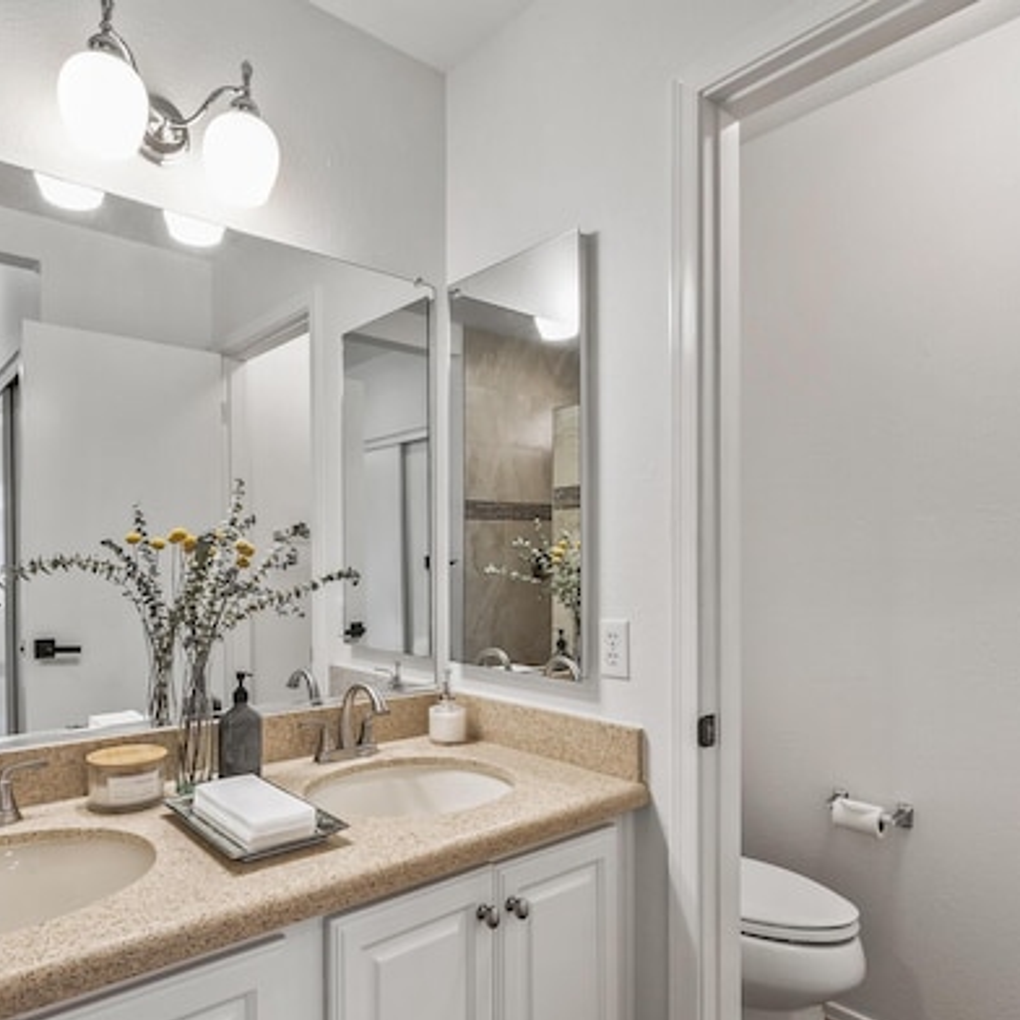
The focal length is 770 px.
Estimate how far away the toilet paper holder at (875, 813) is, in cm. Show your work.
Opposite edges: (826, 803), (914, 820)
Real size ~ 23.3 cm
Apparent size = sqrt((914 - 826)**2 + (820 - 803)**2) = 90 px
Distance from the camera = focal length * real size / apparent size = 770 * 23.3 / 90 = 199.3 cm
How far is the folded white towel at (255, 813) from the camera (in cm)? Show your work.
Opposite edges: (198, 785), (306, 839)
Real size ~ 17.9 cm
Apparent size = sqrt((306 - 198)**2 + (839 - 785)**2) = 121 px
Distance from the camera = focal length * real size / apparent size = 770 * 17.9 / 121 = 113.9 cm
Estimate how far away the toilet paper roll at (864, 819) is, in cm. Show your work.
Opposite edges: (829, 807), (891, 823)
Real size ~ 16.9 cm
Apparent size = sqrt((891 - 829)**2 + (823 - 807)**2) = 64 px
Distance from the camera = focal length * real size / apparent size = 770 * 16.9 / 64 = 203.3 cm
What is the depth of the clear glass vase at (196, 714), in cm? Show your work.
Opposite edges: (204, 651), (193, 792)
Real size ~ 26.5 cm
Apparent size = sqrt((204 - 193)**2 + (792 - 651)**2) = 141 px
Distance from the camera = focal length * real size / apparent size = 770 * 26.5 / 141 = 144.7 cm
